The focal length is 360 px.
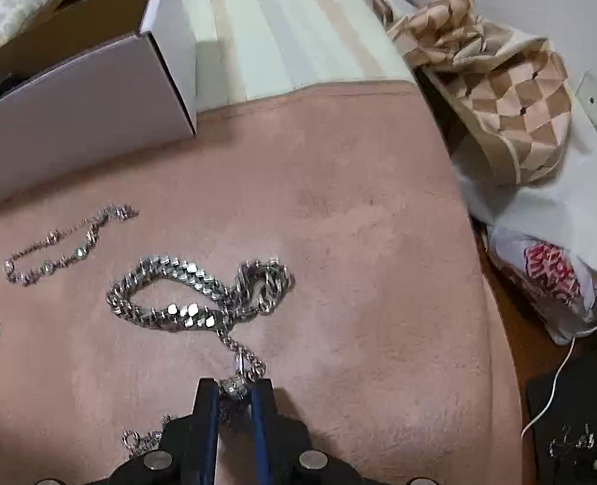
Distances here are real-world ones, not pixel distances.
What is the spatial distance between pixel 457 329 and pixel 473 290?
1.9cm

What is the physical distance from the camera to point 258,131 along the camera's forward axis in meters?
0.187

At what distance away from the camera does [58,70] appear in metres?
0.127

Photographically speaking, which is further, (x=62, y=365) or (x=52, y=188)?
(x=52, y=188)

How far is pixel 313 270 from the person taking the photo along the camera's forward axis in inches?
5.78

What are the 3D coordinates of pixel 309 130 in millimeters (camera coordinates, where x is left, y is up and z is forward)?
(-7, 59, 185)

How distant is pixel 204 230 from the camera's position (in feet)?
0.522

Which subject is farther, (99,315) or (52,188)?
(52,188)

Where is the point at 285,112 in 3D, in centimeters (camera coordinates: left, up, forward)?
(0.5, 7.2, 19.3)

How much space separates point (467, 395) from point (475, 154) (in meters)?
0.555

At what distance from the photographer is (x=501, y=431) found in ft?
0.402

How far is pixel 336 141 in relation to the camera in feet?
0.590

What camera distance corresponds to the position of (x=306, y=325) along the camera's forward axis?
13.6 centimetres

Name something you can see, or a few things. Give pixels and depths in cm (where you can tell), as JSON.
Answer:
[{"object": "checked cloth", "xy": [507, 99], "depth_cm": 52.5}, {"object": "heavy chain", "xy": [178, 304]}, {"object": "bag", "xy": [548, 280]}]

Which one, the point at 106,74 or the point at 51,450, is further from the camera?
the point at 106,74

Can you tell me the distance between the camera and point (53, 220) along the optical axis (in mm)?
172

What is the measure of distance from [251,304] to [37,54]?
0.264 metres

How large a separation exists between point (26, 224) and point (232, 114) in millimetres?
141
